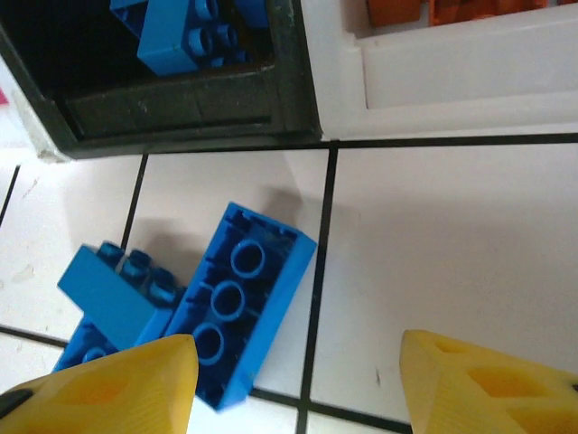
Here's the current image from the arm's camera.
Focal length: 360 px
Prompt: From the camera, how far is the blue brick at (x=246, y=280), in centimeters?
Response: Its depth is about 12.7 centimeters.

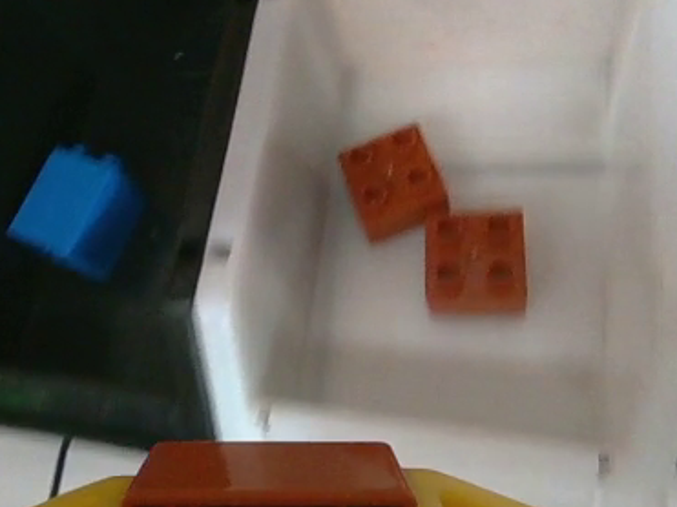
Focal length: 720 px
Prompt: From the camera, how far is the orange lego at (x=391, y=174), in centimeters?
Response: Its depth is about 25.2 centimeters.

